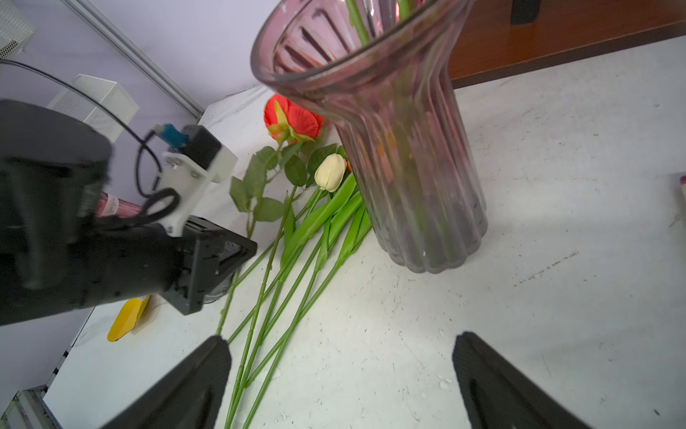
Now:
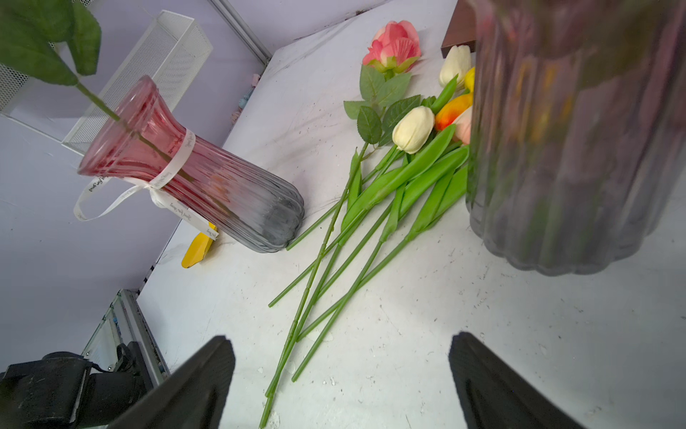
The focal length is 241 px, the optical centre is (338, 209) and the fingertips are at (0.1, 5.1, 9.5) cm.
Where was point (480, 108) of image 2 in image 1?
[356, 165]
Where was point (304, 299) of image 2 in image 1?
[249, 342]
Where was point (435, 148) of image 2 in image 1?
[348, 186]
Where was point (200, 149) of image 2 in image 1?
[127, 213]
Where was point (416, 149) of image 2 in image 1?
[335, 188]
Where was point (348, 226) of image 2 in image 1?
[286, 262]
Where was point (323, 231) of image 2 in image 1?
[261, 271]
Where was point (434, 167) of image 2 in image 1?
[350, 201]
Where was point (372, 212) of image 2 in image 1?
[306, 247]
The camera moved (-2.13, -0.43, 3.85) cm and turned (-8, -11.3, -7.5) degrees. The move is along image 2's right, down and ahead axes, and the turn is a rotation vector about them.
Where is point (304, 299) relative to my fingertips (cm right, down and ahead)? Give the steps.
Same point in image 1: (249, 342)
Lens distortion: small, but non-square pixels can throw off triangulation
Depth by eye ≈ 28.1 cm
Right of the camera ≈ -4.0 cm
Down from the camera ≈ 9.7 cm
Offset = (right, down, depth) − fingertips = (-4.0, 9.7, 28.1) − (0.1, 5.1, 9.5) = (-4.1, 4.6, 18.6) cm
Between the fingers? no
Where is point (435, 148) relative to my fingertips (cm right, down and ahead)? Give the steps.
Same point in image 1: (348, 186)
Lens distortion: small
With the camera's turn undone = (348, 186) rotated by (8, 11.3, 7.5) degrees = (403, 155)
Parallax in x = 403 − 435 = -32 px
Pixels from centre = 403 − 338 = 65 px
Depth = (focal length × move right − pixels from centre × move ahead) ÷ parallax = (241 × (-2.13) − 65 × 3.85) ÷ (-32) = (-513.33 − 250.25) ÷ (-32) = -763.58 ÷ (-32) = 23.9 cm
Right of the camera ≈ 9.5 cm
Down from the camera ≈ -5.6 cm
Offset = (right, down, depth) − fingertips = (9.5, -5.6, 23.9) − (0.1, 5.1, 9.5) = (9.4, -10.7, 14.4) cm
Between the fingers? no
